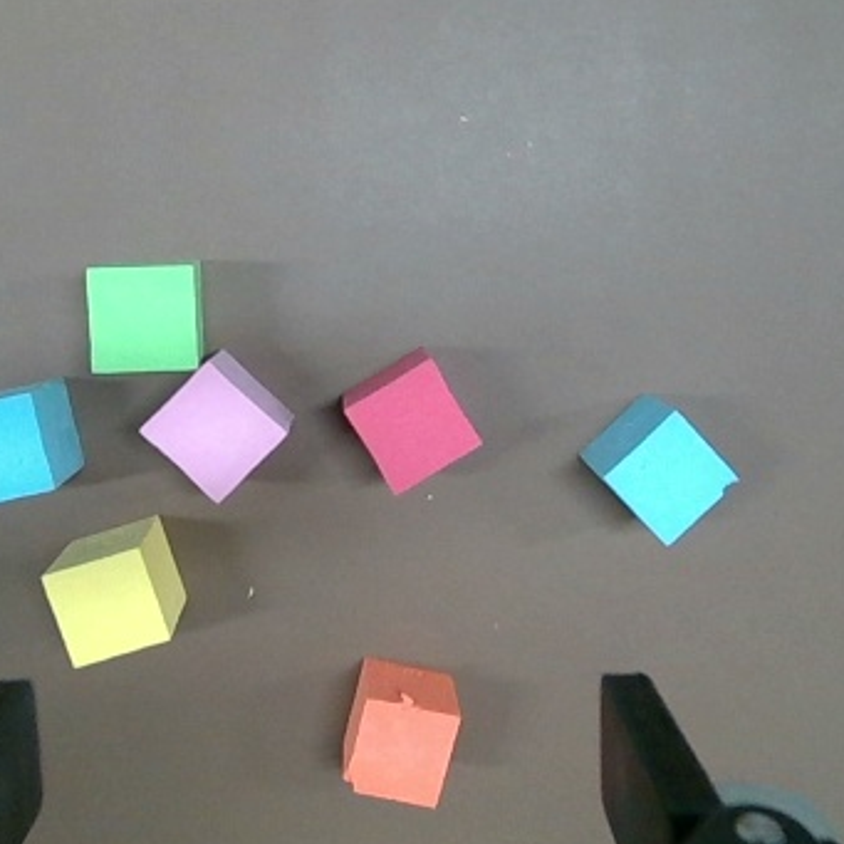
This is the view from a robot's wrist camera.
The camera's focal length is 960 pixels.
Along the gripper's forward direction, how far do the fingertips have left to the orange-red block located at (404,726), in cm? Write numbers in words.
Thirty-nine centimetres.
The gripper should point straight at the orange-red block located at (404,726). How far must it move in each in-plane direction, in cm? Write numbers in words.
Right by three centimetres; down by twenty-two centimetres.
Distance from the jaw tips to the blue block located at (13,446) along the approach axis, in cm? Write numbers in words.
Thirty-eight centimetres.
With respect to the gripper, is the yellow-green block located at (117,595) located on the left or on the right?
Left.
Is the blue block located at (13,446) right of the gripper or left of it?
Left.
